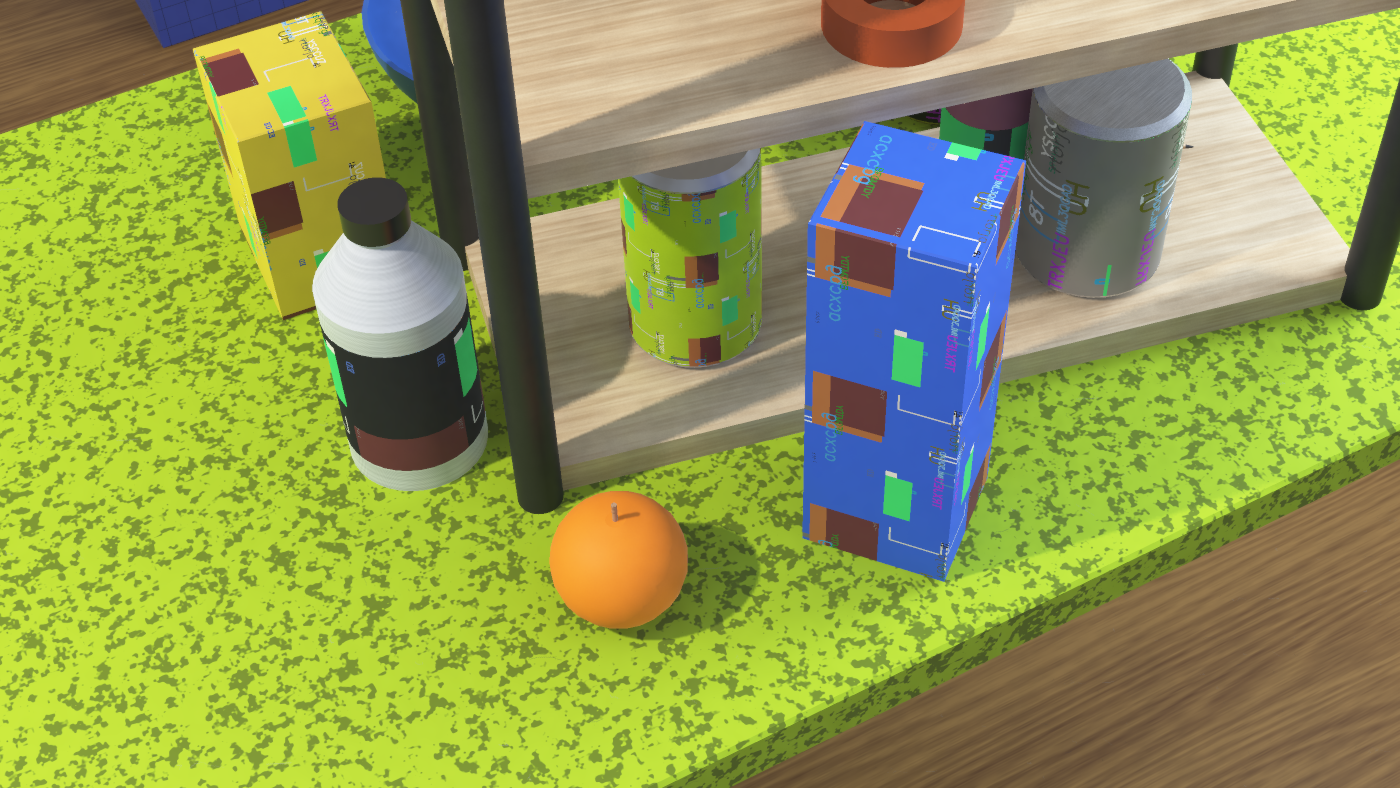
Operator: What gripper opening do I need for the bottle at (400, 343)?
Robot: Something like 65mm.
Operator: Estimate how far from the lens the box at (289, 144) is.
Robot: 965mm.
